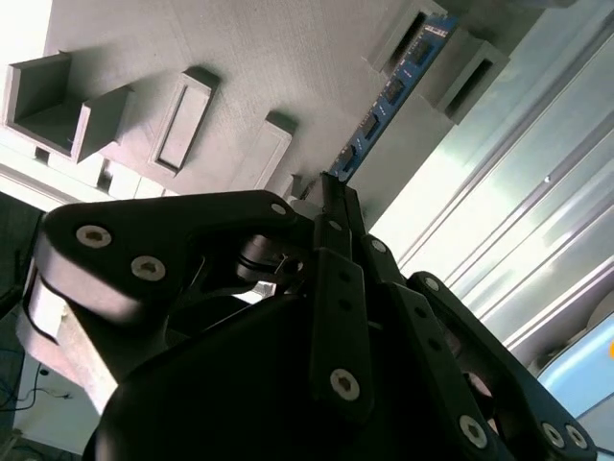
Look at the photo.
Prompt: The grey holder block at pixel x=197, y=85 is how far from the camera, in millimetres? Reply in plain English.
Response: Seen from the camera, the grey holder block at pixel x=197, y=85 lies at a depth of 189 mm.

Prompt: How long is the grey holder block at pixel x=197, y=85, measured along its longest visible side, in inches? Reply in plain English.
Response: The length of the grey holder block at pixel x=197, y=85 is about 2.3 in.

